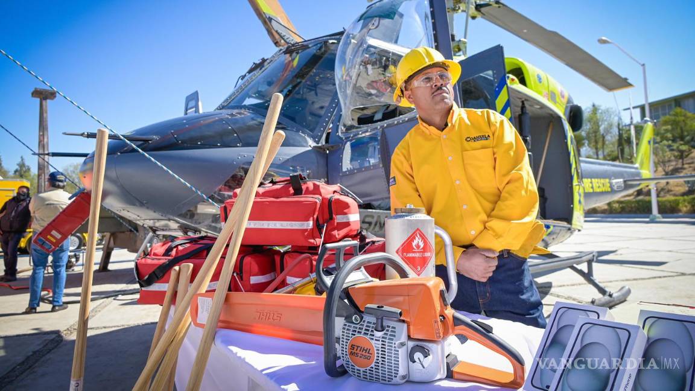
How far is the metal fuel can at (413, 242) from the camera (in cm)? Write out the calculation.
Edge pixels: (414, 207), (415, 276)
Physical span ≈ 24.7 cm
Apparent span = √((415 − 414)² + (276 − 207)²) = 69 px
Focal length ≈ 390 px
Depth = focal length × physical span / apparent span = 390 × 24.7 / 69 = 139.6 cm
